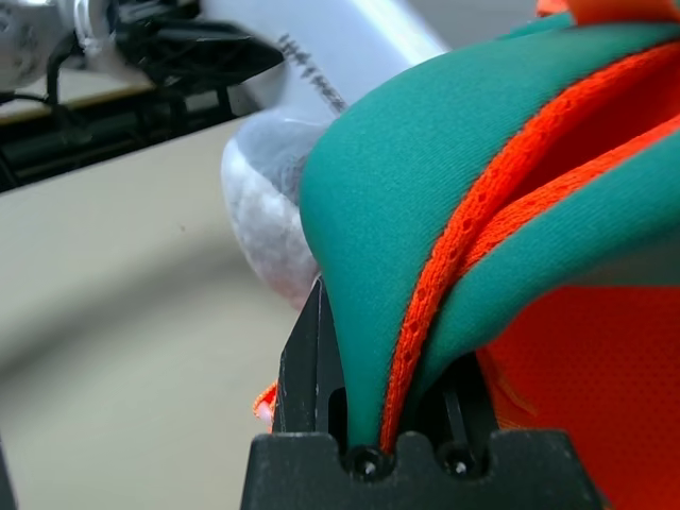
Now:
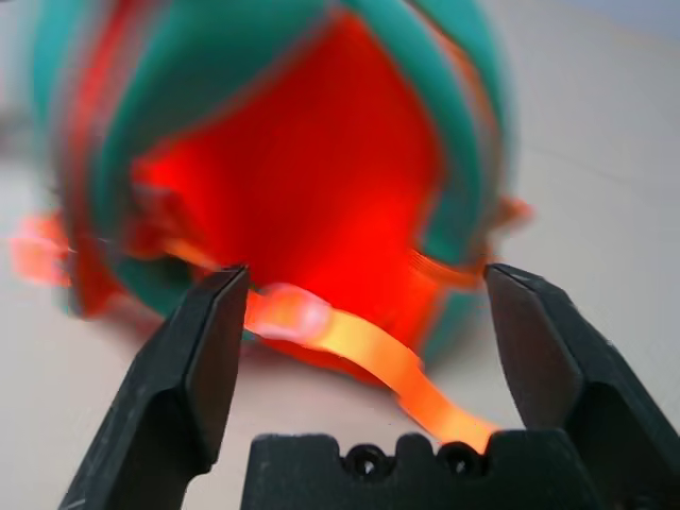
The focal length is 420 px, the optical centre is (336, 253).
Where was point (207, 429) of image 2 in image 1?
on the gripper
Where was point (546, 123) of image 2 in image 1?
out of view
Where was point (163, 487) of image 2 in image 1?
on the gripper
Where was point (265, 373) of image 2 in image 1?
out of view
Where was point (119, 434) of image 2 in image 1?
on the gripper
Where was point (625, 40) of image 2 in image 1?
out of view
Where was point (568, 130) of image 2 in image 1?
out of view
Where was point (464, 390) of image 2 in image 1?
out of view
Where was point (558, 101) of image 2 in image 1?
out of view
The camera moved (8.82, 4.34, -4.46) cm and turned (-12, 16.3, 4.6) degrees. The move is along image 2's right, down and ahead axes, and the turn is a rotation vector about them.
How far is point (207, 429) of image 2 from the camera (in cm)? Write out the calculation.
In image 1: it moves with the camera, so can't triangulate
Estimated depth ≈ 8.6 cm
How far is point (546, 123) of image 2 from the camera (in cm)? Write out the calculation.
In image 1: out of view, so can't triangulate
Estimated depth ≈ 50.2 cm
